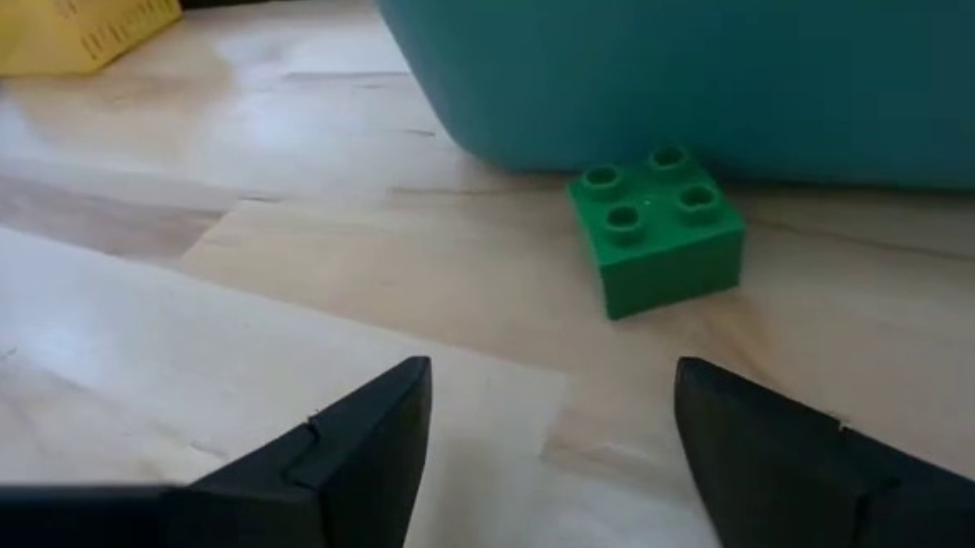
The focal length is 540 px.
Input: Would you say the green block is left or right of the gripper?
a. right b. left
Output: a.
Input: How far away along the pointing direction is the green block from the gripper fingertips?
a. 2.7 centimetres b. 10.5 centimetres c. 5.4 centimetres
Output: a.
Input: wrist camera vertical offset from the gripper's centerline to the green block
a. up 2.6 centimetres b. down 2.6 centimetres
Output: a.
